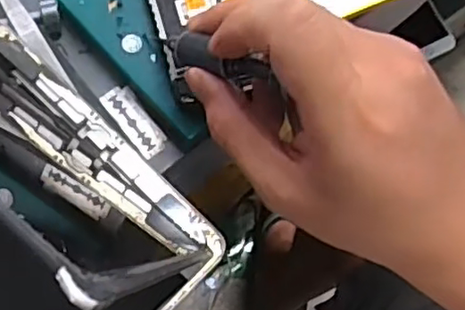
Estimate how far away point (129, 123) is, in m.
0.330
